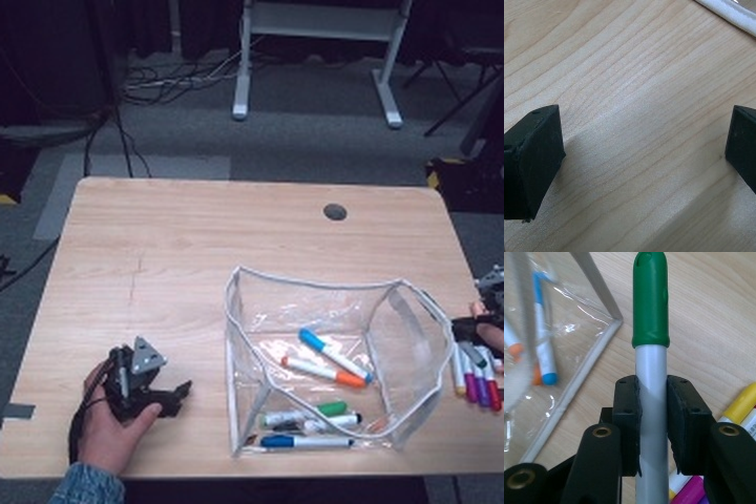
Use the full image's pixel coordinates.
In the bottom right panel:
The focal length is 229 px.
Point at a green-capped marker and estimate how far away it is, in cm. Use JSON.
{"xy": [651, 315], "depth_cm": 10.8}
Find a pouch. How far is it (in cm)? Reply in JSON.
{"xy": [568, 382], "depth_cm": 23.5}
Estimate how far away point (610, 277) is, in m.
0.259
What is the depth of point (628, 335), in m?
0.244
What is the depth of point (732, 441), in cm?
6.5
